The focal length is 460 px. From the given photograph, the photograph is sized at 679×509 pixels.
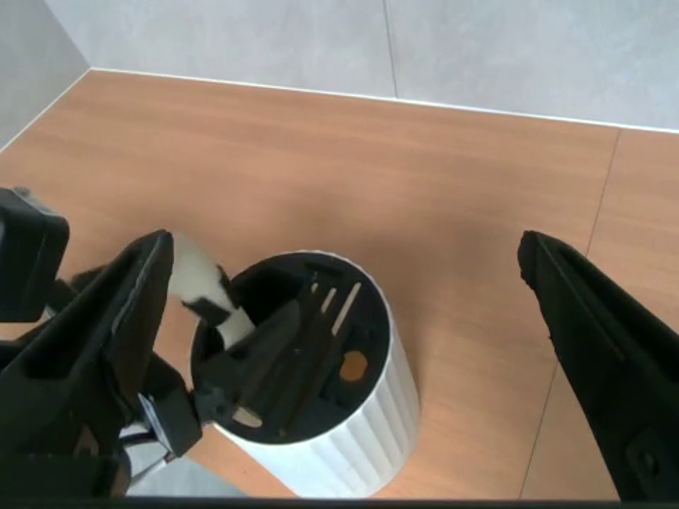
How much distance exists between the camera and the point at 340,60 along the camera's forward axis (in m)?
0.710

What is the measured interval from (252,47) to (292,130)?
15.7 centimetres

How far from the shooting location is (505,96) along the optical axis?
0.631 metres

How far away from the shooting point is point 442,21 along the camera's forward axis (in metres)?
0.587

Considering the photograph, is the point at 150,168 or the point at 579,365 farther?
the point at 150,168

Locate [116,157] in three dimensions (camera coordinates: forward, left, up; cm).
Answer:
(86.7, 43.0, 18.7)

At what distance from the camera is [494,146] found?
66.1 centimetres

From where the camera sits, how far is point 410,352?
509 millimetres

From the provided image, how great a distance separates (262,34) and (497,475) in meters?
0.692

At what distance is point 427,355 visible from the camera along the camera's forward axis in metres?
0.505

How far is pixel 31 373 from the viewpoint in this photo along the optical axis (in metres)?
0.074

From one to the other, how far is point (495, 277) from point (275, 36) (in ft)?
1.662

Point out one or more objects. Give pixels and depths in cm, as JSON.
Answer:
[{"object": "white ribbed utensil holder", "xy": [352, 410], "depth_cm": 29.4}]

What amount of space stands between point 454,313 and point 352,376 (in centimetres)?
25.1

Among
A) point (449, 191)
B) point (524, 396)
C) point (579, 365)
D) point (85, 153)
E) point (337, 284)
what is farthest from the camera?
point (85, 153)

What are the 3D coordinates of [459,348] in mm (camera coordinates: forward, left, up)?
(502, -127, -101)

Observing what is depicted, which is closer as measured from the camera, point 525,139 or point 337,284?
point 337,284

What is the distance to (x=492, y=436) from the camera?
44.2cm
